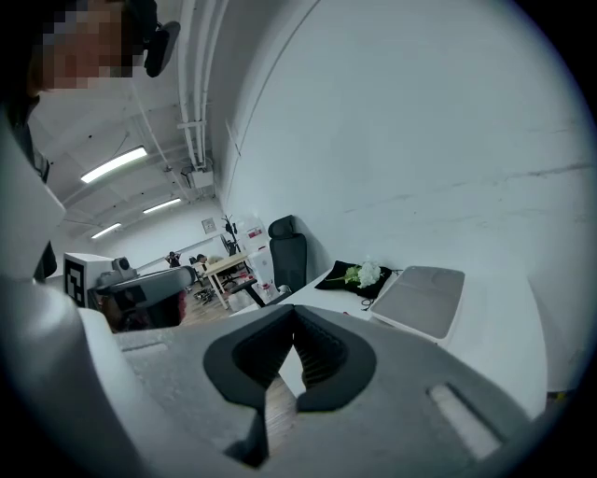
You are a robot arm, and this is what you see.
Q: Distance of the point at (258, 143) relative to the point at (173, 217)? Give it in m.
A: 4.64
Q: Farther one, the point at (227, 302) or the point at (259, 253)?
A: point at (227, 302)
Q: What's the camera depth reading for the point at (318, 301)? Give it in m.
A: 0.56
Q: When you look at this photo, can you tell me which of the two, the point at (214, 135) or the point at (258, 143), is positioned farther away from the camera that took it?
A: point at (214, 135)
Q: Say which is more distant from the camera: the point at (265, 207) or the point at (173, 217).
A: point at (173, 217)
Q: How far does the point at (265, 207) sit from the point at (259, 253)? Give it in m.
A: 0.54
